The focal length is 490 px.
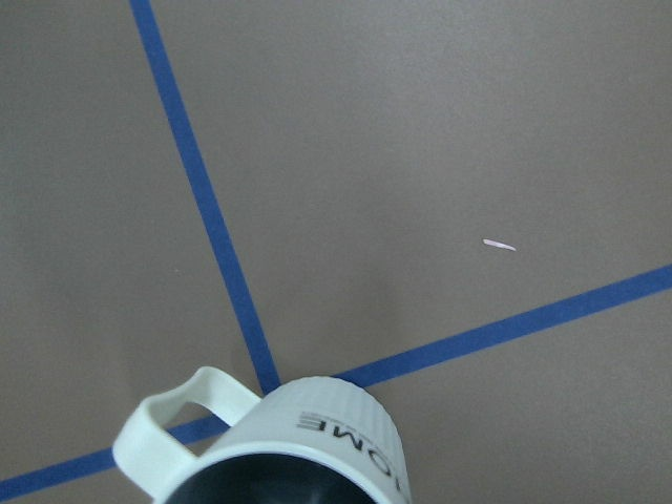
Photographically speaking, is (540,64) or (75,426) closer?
(540,64)

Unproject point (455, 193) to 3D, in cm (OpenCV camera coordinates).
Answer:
(5.5, -2.6, 22.6)

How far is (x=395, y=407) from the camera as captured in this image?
0.741 ft

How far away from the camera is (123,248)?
24.3 centimetres

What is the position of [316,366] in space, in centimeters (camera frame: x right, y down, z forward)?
(-1.0, 5.5, 23.1)

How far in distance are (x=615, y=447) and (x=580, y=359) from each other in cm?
4.2

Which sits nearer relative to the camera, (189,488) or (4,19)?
(189,488)

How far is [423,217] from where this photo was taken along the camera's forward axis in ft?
0.744

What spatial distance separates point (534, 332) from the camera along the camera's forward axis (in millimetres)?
220

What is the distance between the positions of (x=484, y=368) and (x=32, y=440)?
0.228 meters

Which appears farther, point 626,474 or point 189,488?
point 626,474

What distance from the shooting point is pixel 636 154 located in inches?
8.55

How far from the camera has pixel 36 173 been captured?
249mm

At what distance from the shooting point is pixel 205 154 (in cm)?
24.0

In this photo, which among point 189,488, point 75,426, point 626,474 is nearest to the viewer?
point 189,488

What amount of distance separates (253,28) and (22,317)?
0.187m

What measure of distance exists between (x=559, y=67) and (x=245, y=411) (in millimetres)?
210

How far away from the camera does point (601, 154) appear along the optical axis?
0.718 ft

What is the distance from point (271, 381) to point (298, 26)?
0.172 m

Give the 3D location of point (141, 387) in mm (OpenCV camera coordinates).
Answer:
(-97, 68, 240)

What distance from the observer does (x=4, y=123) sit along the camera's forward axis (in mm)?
252

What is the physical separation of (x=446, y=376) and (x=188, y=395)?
0.114 meters

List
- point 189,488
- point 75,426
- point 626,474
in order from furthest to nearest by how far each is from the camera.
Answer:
point 75,426, point 626,474, point 189,488
